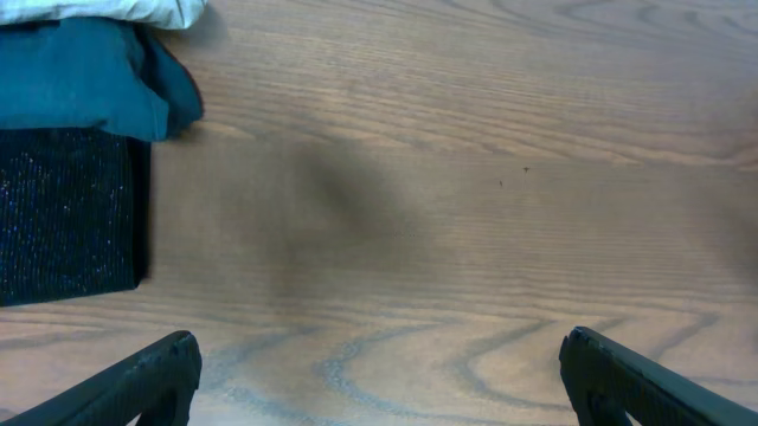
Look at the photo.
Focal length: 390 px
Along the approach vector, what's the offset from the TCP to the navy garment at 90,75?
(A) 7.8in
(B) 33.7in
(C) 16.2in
A
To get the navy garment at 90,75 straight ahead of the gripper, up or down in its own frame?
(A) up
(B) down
A
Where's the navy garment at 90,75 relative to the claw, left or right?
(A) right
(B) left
B
